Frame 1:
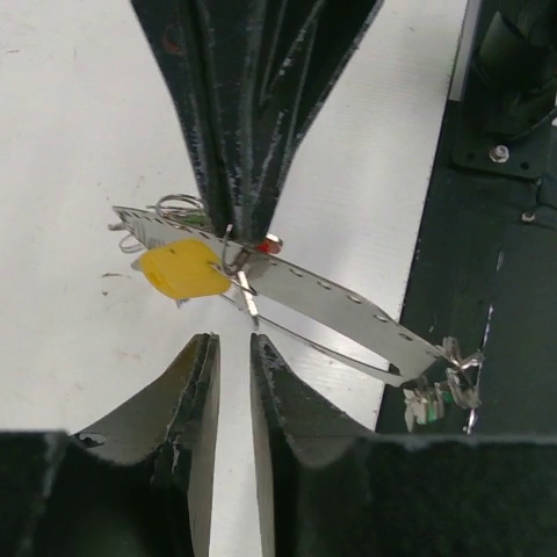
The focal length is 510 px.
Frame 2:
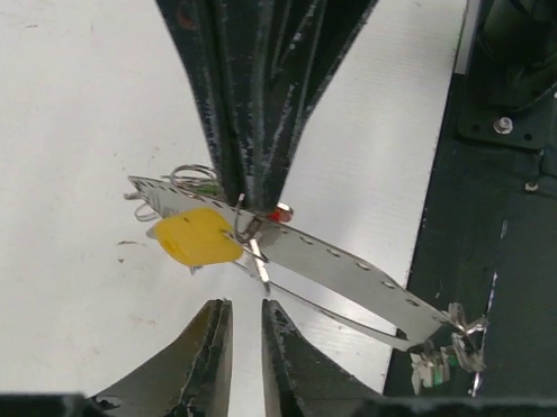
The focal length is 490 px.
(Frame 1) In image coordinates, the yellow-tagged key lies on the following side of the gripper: left.
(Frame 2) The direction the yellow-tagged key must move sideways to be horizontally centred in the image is right.
